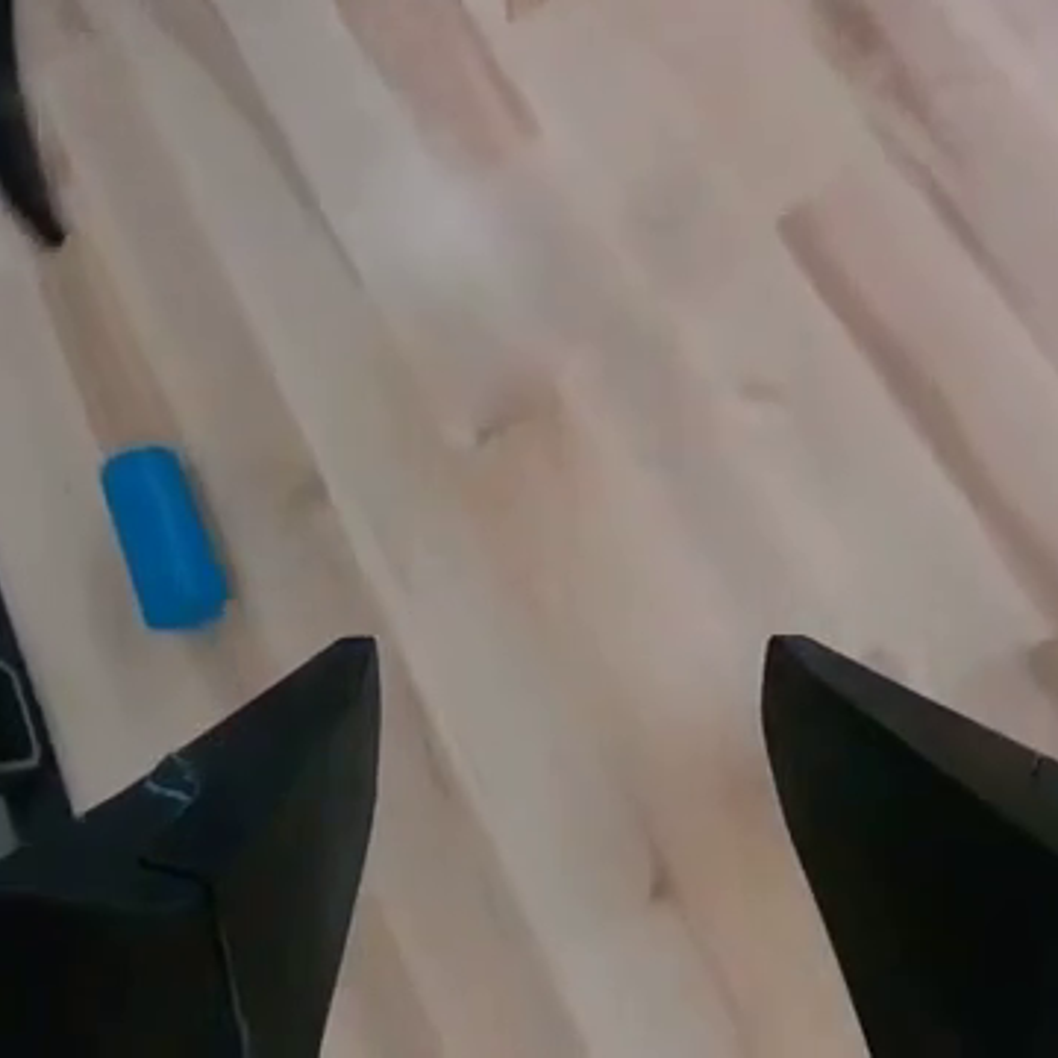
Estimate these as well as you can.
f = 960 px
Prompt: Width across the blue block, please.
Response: I'd put it at 2.9cm.

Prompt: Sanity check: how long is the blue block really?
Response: Around 6.7cm, longest side.

